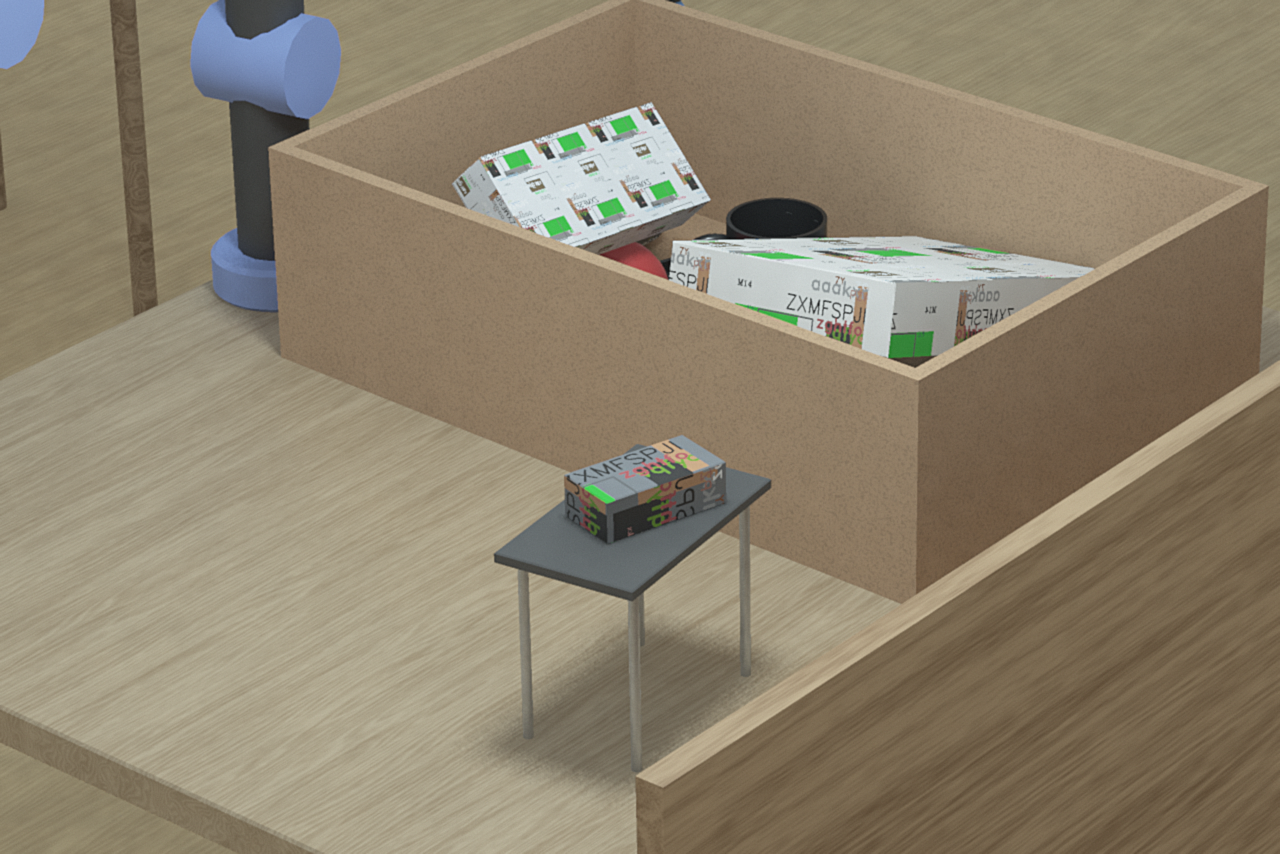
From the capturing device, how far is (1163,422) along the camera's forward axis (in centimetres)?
311.5

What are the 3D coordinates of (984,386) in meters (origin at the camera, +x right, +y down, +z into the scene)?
(0.228, -0.027, 2.926)

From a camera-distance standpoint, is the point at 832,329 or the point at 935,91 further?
the point at 935,91

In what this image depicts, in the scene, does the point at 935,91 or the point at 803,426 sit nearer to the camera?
the point at 803,426

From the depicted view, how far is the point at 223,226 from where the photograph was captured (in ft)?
16.878

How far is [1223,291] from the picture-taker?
3.125 m

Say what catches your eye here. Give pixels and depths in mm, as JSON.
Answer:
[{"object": "box", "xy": [589, 183], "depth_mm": 3217}]

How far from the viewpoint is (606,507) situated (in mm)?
2728

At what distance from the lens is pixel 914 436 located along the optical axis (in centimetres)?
288.5

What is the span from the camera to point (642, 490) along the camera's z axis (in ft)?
8.990

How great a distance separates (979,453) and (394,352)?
48.7 centimetres

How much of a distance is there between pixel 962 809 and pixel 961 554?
11.65 inches

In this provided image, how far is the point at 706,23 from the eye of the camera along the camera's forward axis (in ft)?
11.243

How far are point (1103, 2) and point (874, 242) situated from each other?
2526mm

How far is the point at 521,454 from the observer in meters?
3.151

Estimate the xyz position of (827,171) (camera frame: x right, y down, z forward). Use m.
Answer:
(0.144, -0.196, 3.397)

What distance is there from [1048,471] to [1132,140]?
2.356 metres
